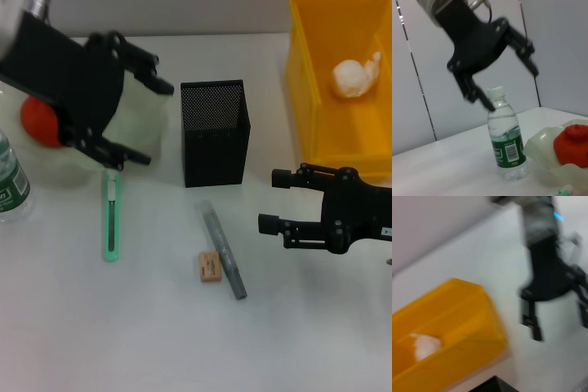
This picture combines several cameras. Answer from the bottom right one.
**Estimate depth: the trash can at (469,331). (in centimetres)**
It's 53 cm away.

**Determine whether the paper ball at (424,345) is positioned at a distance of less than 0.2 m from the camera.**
no

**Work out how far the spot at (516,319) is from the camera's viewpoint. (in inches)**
Looks like 19 in.

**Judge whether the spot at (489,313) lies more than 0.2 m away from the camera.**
yes

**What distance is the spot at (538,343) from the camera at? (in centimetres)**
It's about 44 cm away.

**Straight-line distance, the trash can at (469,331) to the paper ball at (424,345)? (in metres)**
0.09 m or so.

